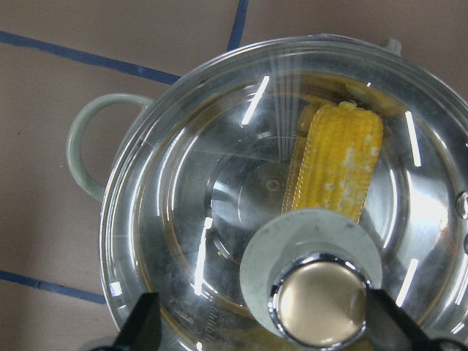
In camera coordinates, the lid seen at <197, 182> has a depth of 27.7 centimetres.
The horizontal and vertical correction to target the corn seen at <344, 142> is 6.1 centimetres to the right and 7.2 centimetres up.
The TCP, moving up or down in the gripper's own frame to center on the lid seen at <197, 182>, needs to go 3.9 centimetres up.
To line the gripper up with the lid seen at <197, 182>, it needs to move 4.3 centimetres to the left.
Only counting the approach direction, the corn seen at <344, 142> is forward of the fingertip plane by 7.7 centimetres.
